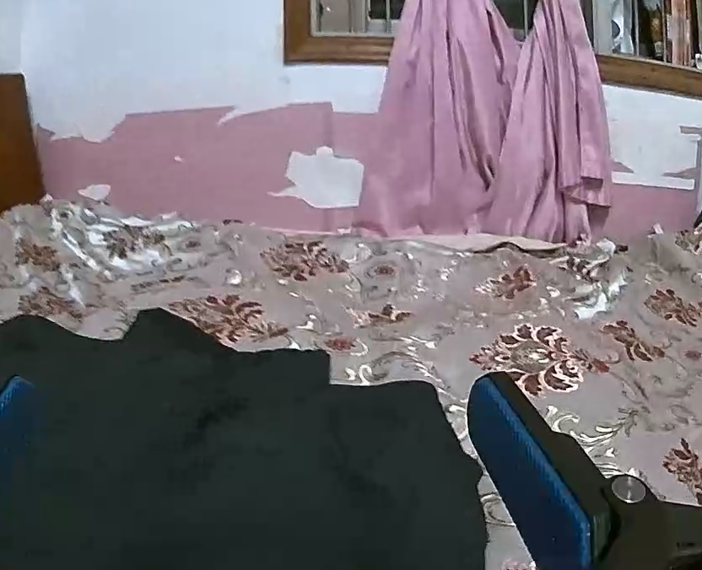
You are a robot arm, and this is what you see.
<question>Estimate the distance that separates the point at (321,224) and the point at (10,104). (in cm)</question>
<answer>around 103.0 cm</answer>
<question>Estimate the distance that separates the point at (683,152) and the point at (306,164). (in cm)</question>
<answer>around 110.5 cm</answer>
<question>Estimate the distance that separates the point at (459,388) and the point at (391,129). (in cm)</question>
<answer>around 88.5 cm</answer>
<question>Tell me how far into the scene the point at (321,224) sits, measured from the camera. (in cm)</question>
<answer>around 143.3 cm</answer>
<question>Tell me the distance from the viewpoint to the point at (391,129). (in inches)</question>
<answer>around 51.0 in</answer>
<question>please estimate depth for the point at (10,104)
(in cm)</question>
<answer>around 125.4 cm</answer>
